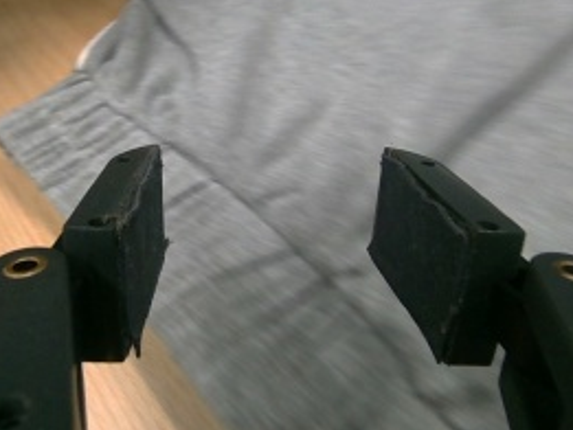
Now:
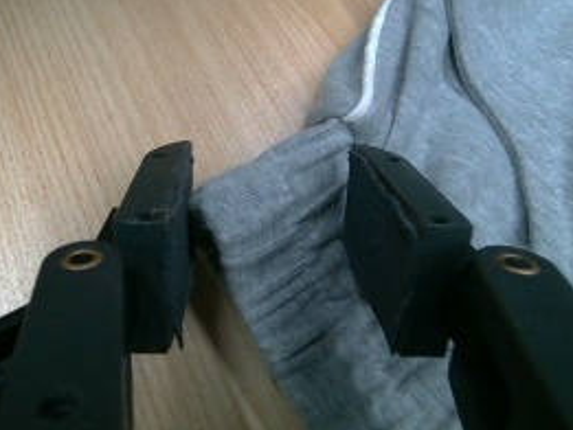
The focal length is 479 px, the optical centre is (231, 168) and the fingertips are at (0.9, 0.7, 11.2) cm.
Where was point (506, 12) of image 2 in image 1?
out of view
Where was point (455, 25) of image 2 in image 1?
[159, 11]
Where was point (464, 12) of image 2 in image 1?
[163, 3]
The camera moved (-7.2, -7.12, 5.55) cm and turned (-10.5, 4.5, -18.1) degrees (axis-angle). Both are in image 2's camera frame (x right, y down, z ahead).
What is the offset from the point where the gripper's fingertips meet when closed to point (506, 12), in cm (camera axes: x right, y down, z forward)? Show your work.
In image 1: out of view, so can't triangulate
Depth by eye ≈ 13.5 cm
Right of the camera = (x - centre x) × depth / focal length = (506 - 231) × 13.5 / 479 = 7.8 cm
Down from the camera = (y - centre y) × depth / focal length = (12 - 168) × 13.5 / 479 = -4.4 cm
From the fingertips = (right, down, depth) - fingertips = (7.8, -4.4, 13.5) - (0.9, 0.7, 11.2) = (6.9, -5.1, 2.3) cm
Would the fingertips close on that exact spot? no
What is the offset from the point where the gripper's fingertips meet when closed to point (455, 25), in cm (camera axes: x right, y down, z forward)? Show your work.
In image 1: (159, 11)
Lens distortion: small
Without the rotation = (159, 11) rotated by (10.5, -4.5, 18.1) degrees = (185, -118)
Parallax in x = 185 - 455 = -270 px
Pixels from centre = 185 - 231 = -46 px
Depth = (focal length × move right - pixels from centre × move ahead) / parallax = (479 × (-7.2) - (-46) × 5.55) / (-270) = (-3448.8 - (-255.3)) / (-270) = -3193.5 / (-270) = 11.8 cm
Right of the camera = (x - centre x) × depth / focal length = (455 - 231) × 11.8 / 479 = 5.5 cm
Down from the camera = (y - centre y) × depth / focal length = (25 - 168) × 11.8 / 479 = -3.5 cm
From the fingertips = (right, down, depth) - fingertips = (5.5, -3.5, 11.8) - (0.9, 0.7, 11.2) = (4.6, -4.2, 0.6) cm
Would the fingertips close on that exact spot? no
